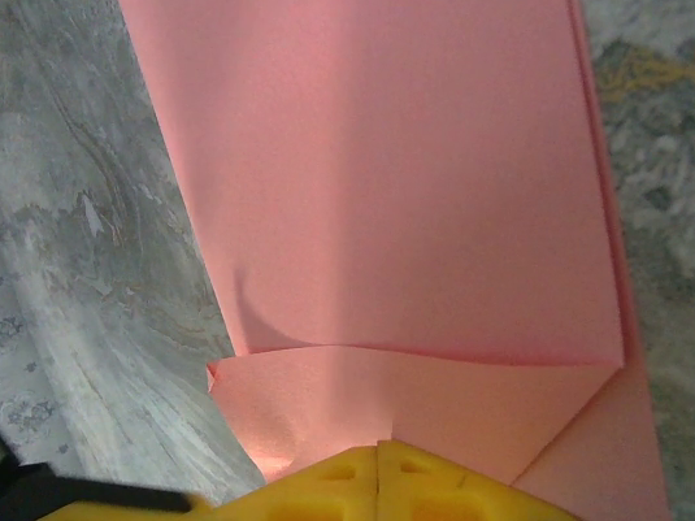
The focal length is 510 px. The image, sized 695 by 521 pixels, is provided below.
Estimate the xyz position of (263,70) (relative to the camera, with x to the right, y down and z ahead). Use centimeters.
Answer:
(-1.4, -3.3, 8.9)

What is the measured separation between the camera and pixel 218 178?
11.4 centimetres

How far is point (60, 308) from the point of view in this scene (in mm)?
373

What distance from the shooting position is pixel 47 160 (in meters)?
0.25

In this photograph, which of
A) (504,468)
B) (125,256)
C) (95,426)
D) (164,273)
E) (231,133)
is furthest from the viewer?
(95,426)

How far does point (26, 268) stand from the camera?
0.46 metres

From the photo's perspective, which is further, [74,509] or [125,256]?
[125,256]

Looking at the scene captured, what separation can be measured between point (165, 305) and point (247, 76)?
103mm

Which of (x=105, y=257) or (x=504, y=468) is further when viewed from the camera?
(x=105, y=257)

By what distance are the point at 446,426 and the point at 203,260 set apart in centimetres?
8.3

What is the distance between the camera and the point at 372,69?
2.72 inches

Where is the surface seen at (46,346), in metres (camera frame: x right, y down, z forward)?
(-0.321, 0.092, 0.551)

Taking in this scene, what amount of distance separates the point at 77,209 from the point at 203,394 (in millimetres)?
118

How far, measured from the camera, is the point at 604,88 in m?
0.05

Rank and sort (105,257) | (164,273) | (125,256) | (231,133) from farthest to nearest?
(105,257) > (125,256) > (164,273) > (231,133)

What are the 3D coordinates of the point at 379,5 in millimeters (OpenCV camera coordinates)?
(4, -32, 65)

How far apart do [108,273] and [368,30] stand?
19.1 cm

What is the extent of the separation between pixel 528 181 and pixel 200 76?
0.08 meters

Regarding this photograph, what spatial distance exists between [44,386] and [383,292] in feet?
2.39

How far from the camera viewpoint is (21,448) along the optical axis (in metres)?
0.65

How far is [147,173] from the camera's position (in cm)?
14.8

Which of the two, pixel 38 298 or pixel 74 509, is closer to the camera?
pixel 74 509

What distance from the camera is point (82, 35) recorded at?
6.19 inches
